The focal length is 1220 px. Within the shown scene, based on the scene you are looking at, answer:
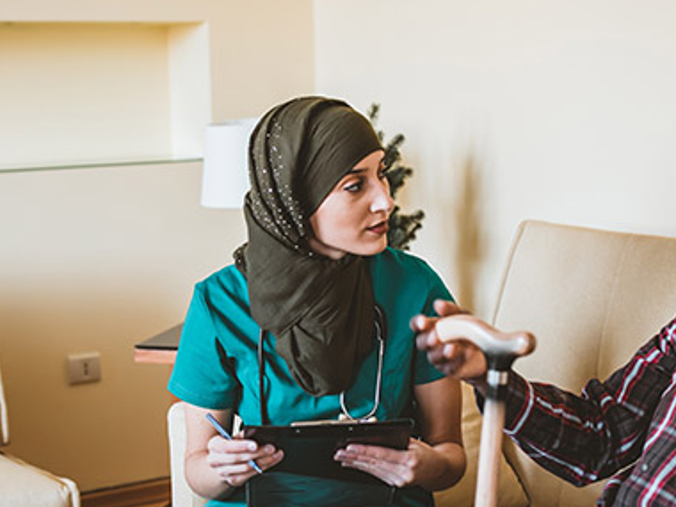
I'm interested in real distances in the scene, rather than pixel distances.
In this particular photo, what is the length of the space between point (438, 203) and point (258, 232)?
4.50ft

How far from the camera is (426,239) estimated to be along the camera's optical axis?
3491 millimetres

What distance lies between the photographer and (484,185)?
10.4 ft

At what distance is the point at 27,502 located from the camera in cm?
261

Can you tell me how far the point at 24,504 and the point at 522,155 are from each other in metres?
1.43

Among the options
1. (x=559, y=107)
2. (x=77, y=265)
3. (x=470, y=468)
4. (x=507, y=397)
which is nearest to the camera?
(x=507, y=397)

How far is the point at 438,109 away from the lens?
10.9 ft

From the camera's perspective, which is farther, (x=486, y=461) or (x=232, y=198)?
(x=232, y=198)

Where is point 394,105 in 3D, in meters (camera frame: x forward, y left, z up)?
(3.55, -0.16, 0.43)

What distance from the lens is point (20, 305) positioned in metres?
3.59

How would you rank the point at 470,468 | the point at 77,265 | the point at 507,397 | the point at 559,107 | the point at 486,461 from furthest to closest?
the point at 77,265 → the point at 559,107 → the point at 470,468 → the point at 507,397 → the point at 486,461

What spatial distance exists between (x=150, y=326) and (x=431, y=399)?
1838 mm

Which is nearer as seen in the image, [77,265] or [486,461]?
[486,461]

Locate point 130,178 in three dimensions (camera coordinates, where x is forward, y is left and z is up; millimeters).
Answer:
(3712, 628, 225)

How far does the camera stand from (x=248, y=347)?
212 centimetres

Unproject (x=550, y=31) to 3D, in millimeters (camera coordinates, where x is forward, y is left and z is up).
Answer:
(2871, -497, 518)

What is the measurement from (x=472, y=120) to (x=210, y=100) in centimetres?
97

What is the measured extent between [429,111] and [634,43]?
2.71 feet

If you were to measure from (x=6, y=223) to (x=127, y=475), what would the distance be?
89cm

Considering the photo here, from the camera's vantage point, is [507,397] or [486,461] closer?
[486,461]

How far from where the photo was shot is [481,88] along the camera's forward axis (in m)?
3.14

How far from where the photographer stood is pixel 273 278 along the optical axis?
2051mm

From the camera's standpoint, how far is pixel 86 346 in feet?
12.1
